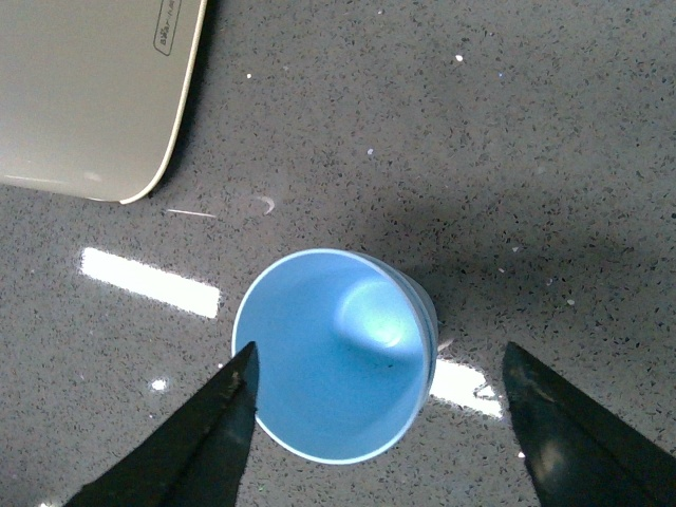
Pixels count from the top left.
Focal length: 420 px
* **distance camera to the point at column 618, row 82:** 0.204 m
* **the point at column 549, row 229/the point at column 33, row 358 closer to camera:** the point at column 549, row 229
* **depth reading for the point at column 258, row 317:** 0.171 m
